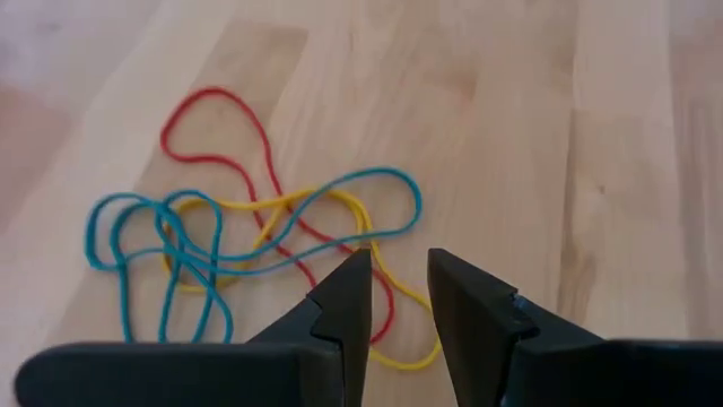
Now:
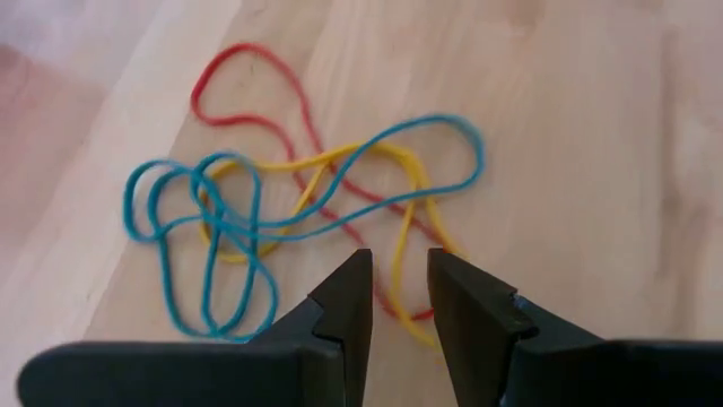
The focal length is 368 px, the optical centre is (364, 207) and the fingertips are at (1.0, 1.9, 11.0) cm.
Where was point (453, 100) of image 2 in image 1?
[398, 154]
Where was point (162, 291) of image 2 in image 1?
[119, 317]
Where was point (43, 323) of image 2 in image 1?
out of view
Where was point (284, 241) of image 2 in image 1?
[241, 275]
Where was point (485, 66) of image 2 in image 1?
[429, 124]
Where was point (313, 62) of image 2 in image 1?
[277, 111]
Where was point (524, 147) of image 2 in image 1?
[455, 200]
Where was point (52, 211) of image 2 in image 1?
[7, 237]
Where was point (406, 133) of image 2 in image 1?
[356, 182]
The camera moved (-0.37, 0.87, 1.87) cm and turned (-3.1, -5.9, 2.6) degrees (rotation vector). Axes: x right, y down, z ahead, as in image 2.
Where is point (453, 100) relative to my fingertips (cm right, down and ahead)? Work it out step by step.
Same point in image 1: (398, 154)
Lens distortion: small
With the camera's turn undone = (398, 154) rotated by (3.1, 5.9, -2.6) degrees = (434, 130)
Shift in y = 130 - 100 = 30 px
Pixels from centre = 130 - 207 = -77 px
Depth = (focal length * move down - pixels from centre * move ahead) / shift = (368 * 0.87 - (-77) * 1.87) / 30 = (320.16 - (-143.99)) / 30 = 464.15 / 30 = 15.5 cm
Right of the camera = (x - centre x) * depth / focal length = (453 - 364) * 15.5 / 368 = 3.7 cm
Down from the camera = (y - centre y) * depth / focal length = (100 - 207) * 15.5 / 368 = -4.5 cm
Offset = (right, down, depth) - fingertips = (3.7, -4.5, 15.5) - (1.0, 1.9, 11.0) = (2.7, -6.4, 4.5) cm
Between the fingers? no
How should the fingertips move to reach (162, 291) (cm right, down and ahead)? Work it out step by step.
Same point in image 1: (119, 317)
Lens distortion: small, but there's too little parallax to triangulate reliably
Estimated depth ~ 13.5 cm
Right of the camera = (x - centre x) * depth / focal length = (162 - 364) * 13.5 / 368 = -7.4 cm
Down from the camera = (y - centre y) * depth / focal length = (291 - 207) * 13.5 / 368 = 3.1 cm
Offset = (right, down, depth) - fingertips = (-7.4, 3.1, 13.5) - (1.0, 1.9, 11.0) = (-8.4, 1.2, 2.5) cm
Between the fingers? no
